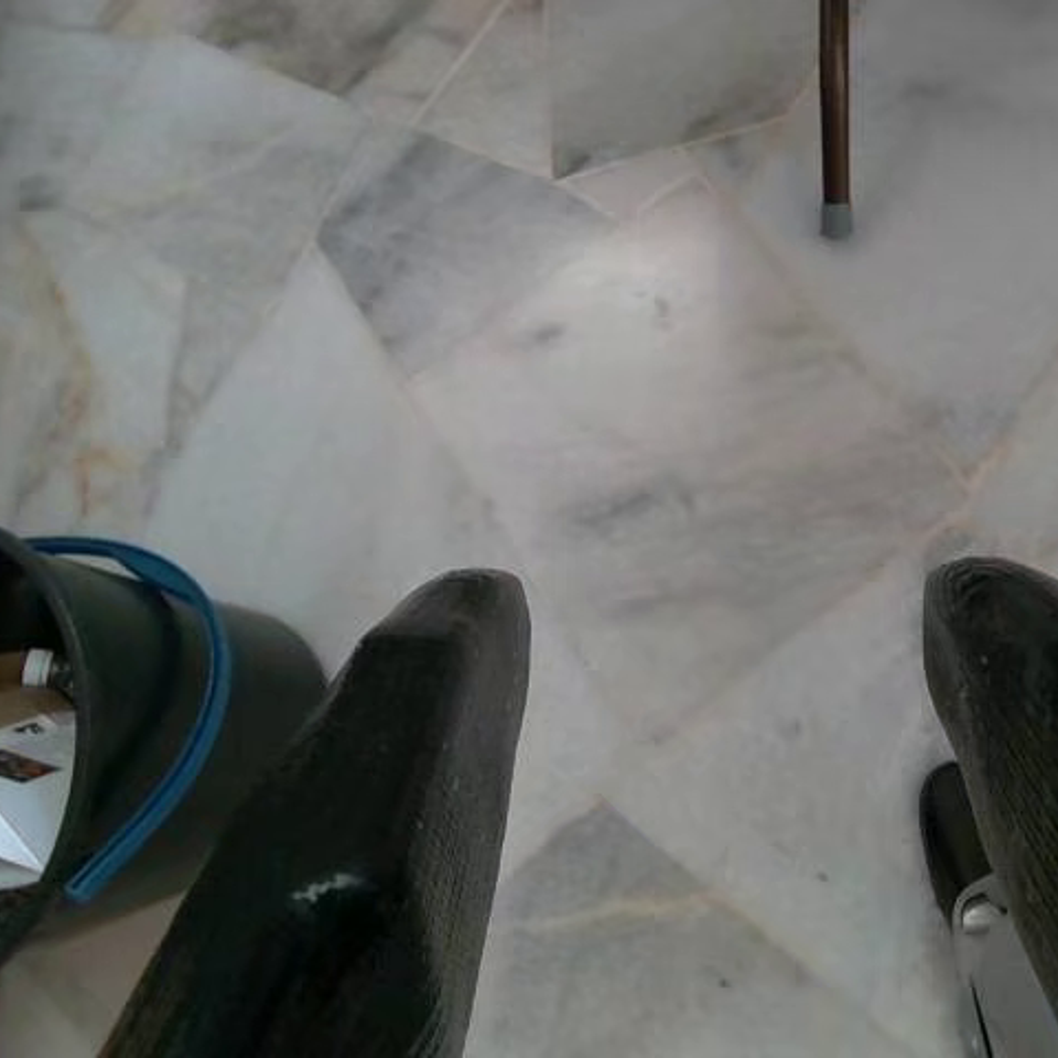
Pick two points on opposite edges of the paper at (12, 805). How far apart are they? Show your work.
Actual span ≈ 8.8 cm
Edge pixels: (12, 726), (12, 884)
Span in pixels = 884 - 726 = 158 px
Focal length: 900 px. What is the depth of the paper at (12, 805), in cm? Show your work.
Distance = focal length * actual span / span in pixels = 900 * 8.8 / 158 = 50.1 cm
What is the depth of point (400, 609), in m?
0.083
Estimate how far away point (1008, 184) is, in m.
0.662
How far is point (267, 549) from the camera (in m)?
0.789
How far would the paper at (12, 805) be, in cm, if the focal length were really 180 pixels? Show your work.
Distance = focal length * actual span / span in pixels = 180 * 8.8 / 158 = 10.0 cm
